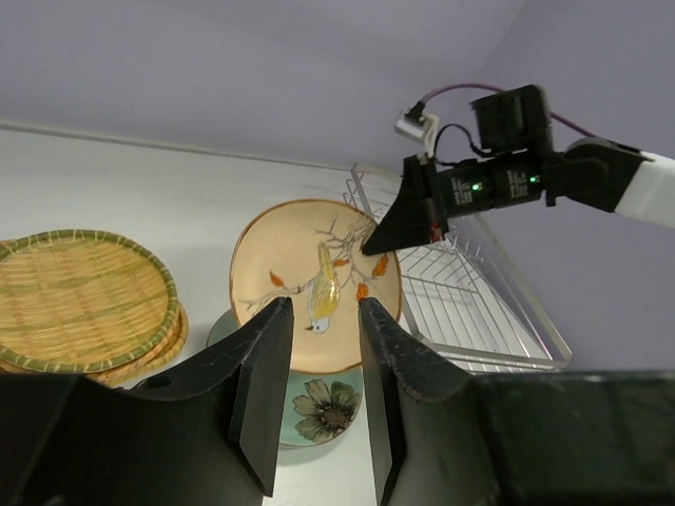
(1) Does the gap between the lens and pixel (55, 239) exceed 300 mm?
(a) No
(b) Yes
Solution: b
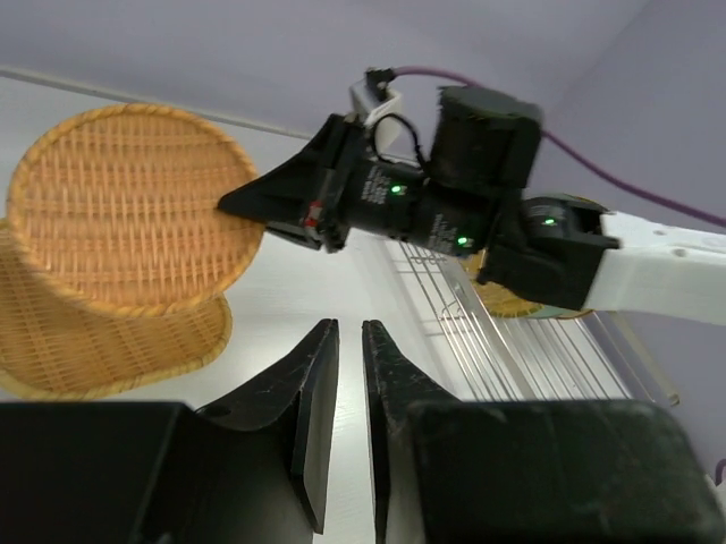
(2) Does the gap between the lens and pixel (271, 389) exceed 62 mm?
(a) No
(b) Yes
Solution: b
